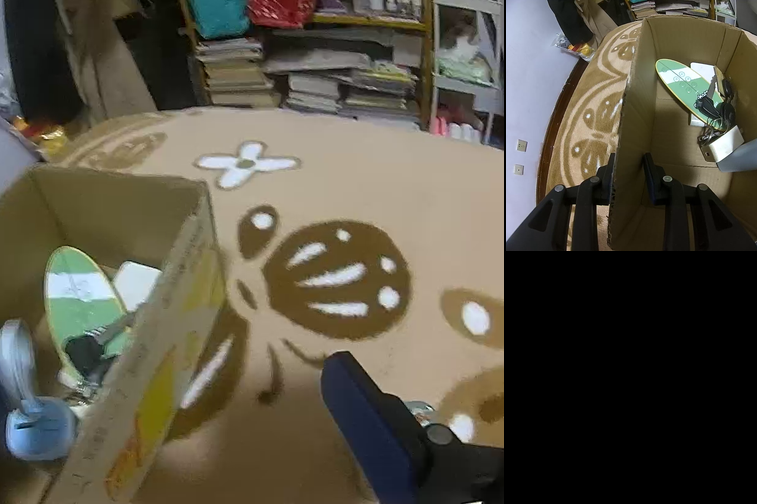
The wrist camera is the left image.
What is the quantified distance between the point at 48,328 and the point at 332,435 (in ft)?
0.750

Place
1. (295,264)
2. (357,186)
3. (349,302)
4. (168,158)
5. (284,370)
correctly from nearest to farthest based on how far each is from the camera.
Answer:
(284,370), (349,302), (295,264), (357,186), (168,158)

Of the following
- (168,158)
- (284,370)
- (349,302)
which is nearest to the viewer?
(284,370)

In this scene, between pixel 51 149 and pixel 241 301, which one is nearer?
pixel 241 301

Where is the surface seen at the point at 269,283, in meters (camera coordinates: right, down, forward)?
(0.013, 0.024, 0.291)

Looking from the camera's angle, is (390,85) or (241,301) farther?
(390,85)

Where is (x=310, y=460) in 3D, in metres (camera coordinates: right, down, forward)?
(0.041, 0.123, 0.201)

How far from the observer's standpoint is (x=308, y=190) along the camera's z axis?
36.1 cm

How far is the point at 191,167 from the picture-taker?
413 millimetres

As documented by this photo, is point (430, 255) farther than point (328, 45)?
No

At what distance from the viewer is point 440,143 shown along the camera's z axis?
0.409m

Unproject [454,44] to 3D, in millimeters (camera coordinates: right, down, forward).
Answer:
(589, -540, 817)

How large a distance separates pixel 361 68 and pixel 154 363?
104.2cm

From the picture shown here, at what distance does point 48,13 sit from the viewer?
2.505 feet

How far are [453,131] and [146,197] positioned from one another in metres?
1.073

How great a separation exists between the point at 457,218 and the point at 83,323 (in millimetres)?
331

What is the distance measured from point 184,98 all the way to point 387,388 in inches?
44.31

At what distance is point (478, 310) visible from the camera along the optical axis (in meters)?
0.255

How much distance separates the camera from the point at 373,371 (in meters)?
0.236

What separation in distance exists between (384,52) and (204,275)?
3.388 feet

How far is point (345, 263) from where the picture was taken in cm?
29.7

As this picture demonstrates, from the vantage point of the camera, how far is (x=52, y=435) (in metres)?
0.119

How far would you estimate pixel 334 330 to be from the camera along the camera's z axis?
0.853 ft
